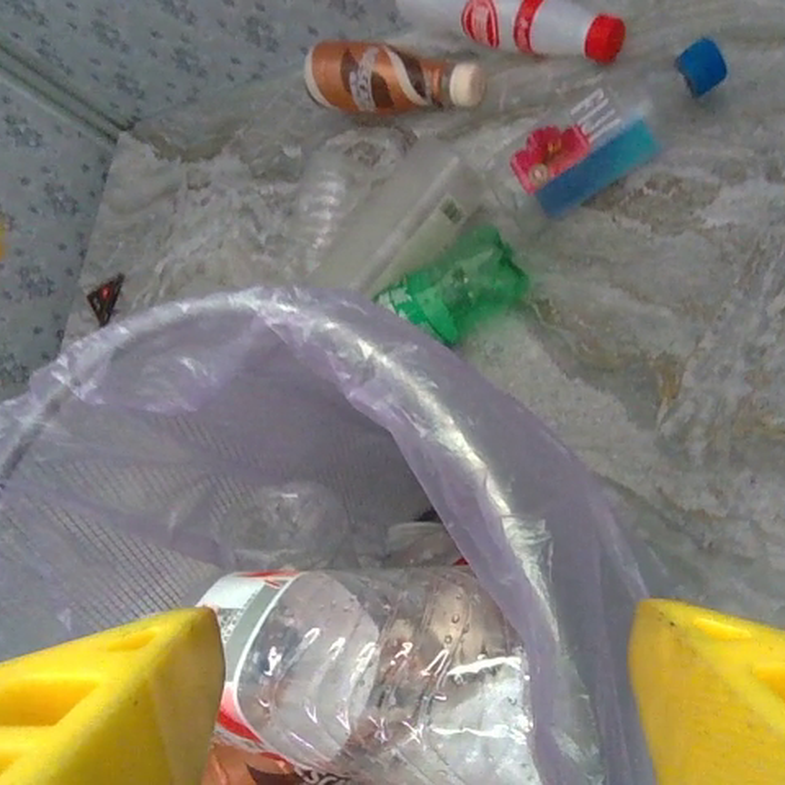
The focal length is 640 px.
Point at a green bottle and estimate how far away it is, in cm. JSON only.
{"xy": [473, 282], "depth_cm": 43.7}
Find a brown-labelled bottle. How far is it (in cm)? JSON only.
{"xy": [372, 77], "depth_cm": 54.1}
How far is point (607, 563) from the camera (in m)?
0.154
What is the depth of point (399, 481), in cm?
38.3
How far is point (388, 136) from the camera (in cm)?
58.6
